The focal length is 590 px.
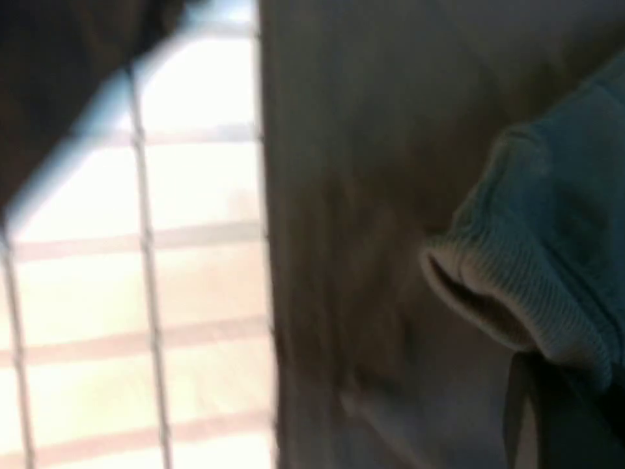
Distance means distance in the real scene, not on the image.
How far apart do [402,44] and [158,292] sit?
13.0 centimetres

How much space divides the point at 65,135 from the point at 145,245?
0.05 meters

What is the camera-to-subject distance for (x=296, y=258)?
22.7 cm

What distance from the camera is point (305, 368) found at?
23.0cm

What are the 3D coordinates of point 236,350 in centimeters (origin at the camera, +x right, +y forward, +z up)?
(-2.9, 22.6, -4.4)

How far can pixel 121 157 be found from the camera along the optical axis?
0.700 feet

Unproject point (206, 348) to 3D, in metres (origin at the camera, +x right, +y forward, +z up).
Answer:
(-0.040, 0.224, -0.043)

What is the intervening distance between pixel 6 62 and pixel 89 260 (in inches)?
2.74

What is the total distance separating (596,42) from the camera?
23.2 centimetres

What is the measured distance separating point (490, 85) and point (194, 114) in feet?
0.37

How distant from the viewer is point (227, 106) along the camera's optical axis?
0.22 metres

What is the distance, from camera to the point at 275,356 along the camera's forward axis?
0.23m

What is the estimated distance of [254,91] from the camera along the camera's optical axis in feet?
0.72

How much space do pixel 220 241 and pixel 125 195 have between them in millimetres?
37

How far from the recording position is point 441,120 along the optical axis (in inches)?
8.88

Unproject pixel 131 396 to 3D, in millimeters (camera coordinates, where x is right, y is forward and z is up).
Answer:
(-67, 221, -60)

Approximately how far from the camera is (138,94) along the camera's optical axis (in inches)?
8.37

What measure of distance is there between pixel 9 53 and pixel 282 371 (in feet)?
0.47
